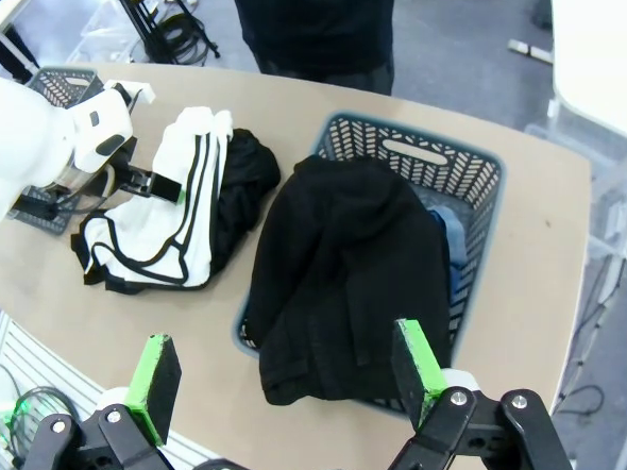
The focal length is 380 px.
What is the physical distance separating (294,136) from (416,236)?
0.326 m

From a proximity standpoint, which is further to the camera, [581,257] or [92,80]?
[92,80]

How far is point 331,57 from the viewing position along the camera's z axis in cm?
69.9

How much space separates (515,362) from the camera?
44.6 cm

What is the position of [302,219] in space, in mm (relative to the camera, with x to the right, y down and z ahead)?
(-10, -14, 353)

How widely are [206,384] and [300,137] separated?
0.395 meters

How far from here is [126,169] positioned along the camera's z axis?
42.6 cm

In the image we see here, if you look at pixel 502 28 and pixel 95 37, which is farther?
pixel 95 37

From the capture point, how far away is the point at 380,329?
0.311 m

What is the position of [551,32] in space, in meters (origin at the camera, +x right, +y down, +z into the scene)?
(1.315, -1.114, 1.637)

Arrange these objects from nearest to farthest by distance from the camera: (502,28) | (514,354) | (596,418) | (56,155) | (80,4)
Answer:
(56,155), (514,354), (596,418), (502,28), (80,4)

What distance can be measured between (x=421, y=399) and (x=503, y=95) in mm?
1816

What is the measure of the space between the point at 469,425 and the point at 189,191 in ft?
1.626

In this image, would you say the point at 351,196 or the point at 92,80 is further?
the point at 92,80

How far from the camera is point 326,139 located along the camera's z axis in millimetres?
463

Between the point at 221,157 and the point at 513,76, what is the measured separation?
1.657 meters

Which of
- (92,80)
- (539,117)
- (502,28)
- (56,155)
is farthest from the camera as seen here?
(502,28)

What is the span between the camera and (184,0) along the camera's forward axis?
2066 mm

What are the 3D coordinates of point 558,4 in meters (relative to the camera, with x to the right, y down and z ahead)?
(0.561, -0.523, 0.640)

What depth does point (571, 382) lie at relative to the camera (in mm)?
1145

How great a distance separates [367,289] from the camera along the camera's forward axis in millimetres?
318

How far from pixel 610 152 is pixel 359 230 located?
170.6 cm

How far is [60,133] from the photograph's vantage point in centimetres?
32.1
